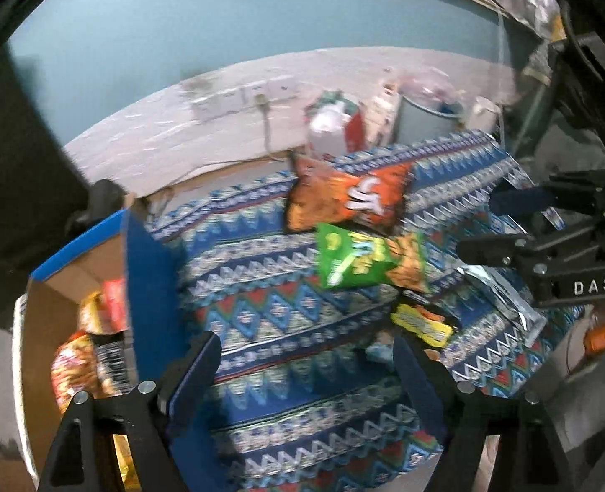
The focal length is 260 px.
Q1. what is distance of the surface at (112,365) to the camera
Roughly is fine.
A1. In camera coordinates, the surface at (112,365) has a depth of 17 centimetres.

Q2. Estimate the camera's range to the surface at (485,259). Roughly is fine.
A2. The surface at (485,259) sits 12 centimetres from the camera.

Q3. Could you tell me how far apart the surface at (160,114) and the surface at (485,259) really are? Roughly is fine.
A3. Taking depth into account, the surface at (160,114) and the surface at (485,259) are 89 centimetres apart.

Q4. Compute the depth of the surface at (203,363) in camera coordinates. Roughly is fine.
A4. The range from the camera to the surface at (203,363) is 9 centimetres.

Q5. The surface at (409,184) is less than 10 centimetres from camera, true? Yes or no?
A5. No.

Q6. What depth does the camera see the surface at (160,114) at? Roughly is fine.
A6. Seen from the camera, the surface at (160,114) lies at a depth of 65 centimetres.

